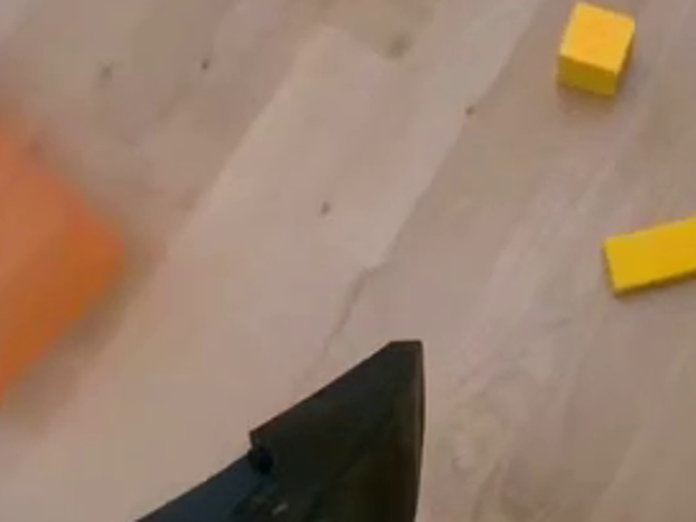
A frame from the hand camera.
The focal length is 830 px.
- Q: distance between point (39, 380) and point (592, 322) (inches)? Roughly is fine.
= 10
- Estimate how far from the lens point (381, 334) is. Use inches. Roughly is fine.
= 15
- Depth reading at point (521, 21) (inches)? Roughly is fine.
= 16
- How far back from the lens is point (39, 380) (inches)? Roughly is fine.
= 17
